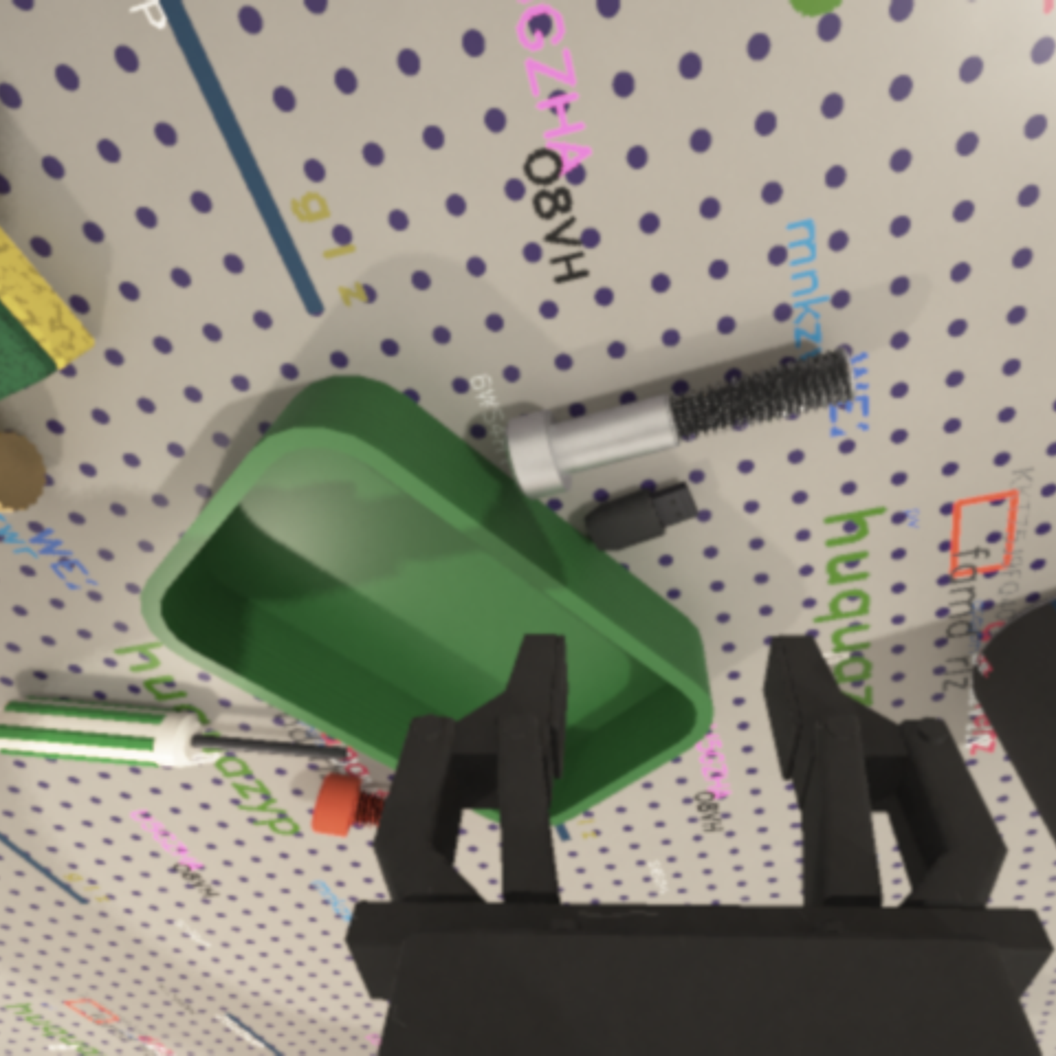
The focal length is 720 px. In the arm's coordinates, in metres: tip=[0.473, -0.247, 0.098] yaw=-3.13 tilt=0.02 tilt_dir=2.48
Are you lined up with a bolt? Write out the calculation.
Bolt: at (665, 421)
Going straight down, the gripper lands at: (644, 439)
Offset right in the picture ≈ 0.005 m
Offset up in the picture ≈ 0.016 m
Picture right, in the arm's axes = (cos(yaw), sin(yaw)) = (cos(-3.13), sin(-3.13)) = (-1.000, -0.012)
Picture up, in the arm's axes = (-sin(yaw), cos(yaw)) = (0.012, -1.000)
Move = offset right × picture right + offset up × picture up = 0.005 × (-1.000, -0.012) + 0.016 × (0.012, -1.000) = (-0.005, -0.016) m
New position = tip + move = (0.473, -0.247) + (-0.005, -0.016) = (0.468, -0.263) m
Length of the move = √((-0.005)² + (-0.016)²) = 0.017 m
Lined up (within 0.02 m)? 0.017 < 0.02, so yes
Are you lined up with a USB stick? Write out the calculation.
USB stick: at (639, 518)
Going straight down, the gripper lands at: (644, 439)
Offset right in the picture ≈ -0.001 m
Offset up in the picture ≈ -0.023 m
Picture right, in the arm's axes = (cos(yaw), sin(yaw)) = (cos(-3.13), sin(-3.13)) = (-1.000, -0.012)
Picture up, in the arm's axes = (-sin(yaw), cos(yaw)) = (0.012, -1.000)
Move = offset right × picture right + offset up × picture up = -0.001 × (-1.000, -0.012) + (-0.023) × (0.012, -1.000) = (0.001, 0.023) m
New position = tip + move = (0.473, -0.247) + (0.001, 0.023) = (0.474, -0.224) m
Length of the move = √(0.001² + 0.023²) = 0.023 m
Lined up (within 0.02 m)? 0.023 ≥ 0.02, so no
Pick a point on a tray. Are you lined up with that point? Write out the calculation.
Tray: at (419, 597)
Going straight down, the gripper lands at: (644, 439)
Offset right in the picture ≈ -0.080 m
Offset up in the picture ≈ -0.061 m
Picture right, in the arm's axes = (cos(yaw), sin(yaw)) = (cos(-3.13), sin(-3.13)) = (-1.000, -0.012)
Picture up, in the arm's axes = (-sin(yaw), cos(yaw)) = (0.012, -1.000)
Move = offset right × picture right + offset up × picture up = -0.080 × (-1.000, -0.012) + (-0.061) × (0.012, -1.000) = (0.079, 0.062) m
New position = tip + move = (0.473, -0.247) + (0.079, 0.062) = (0.552, -0.185) m
Length of the move = √(0.079² + 0.062²) = 0.100 m
Lined up (within 0.02 m)? 0.100 ≥ 0.02, so no
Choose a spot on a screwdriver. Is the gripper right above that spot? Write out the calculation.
Screwdriver: at (119, 733)
Going straight down, the gripper lands at: (644, 439)
Offset right in the picture ≈ -0.202 m
Offset up in the picture ≈ -0.118 m
Picture right, in the arm's axes = (cos(yaw), sin(yaw)) = (cos(-3.13), sin(-3.13)) = (-1.000, -0.012)
Picture up, in the arm's axes = (-sin(yaw), cos(yaw)) = (0.012, -1.000)
Move = offset right × picture right + offset up × picture up = -0.202 × (-1.000, -0.012) + (-0.118) × (0.012, -1.000) = (0.201, 0.120) m
New position = tip + move = (0.473, -0.247) + (0.201, 0.120) = (0.674, -0.127) m
Length of the move = √(0.201² + 0.120²) = 0.234 m
Lined up (within 0.02 m)? 0.234 ≥ 0.02, so no
